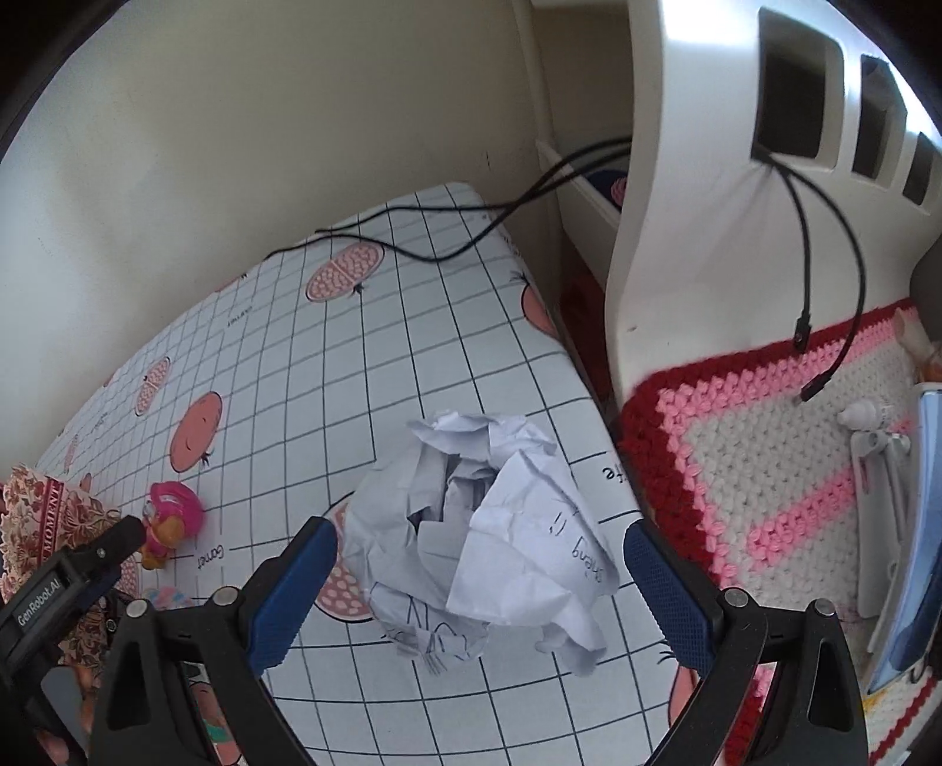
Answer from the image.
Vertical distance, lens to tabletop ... 6.1 inches.
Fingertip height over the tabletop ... 1.0 inches.
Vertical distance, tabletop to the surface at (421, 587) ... 2.3 inches.
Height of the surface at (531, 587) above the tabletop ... 2.3 inches.
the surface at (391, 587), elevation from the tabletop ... 2.4 inches.
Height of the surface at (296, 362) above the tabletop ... 0.0 inches.
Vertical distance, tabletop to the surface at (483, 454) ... 2.2 inches.
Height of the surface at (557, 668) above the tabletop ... 0.0 inches.
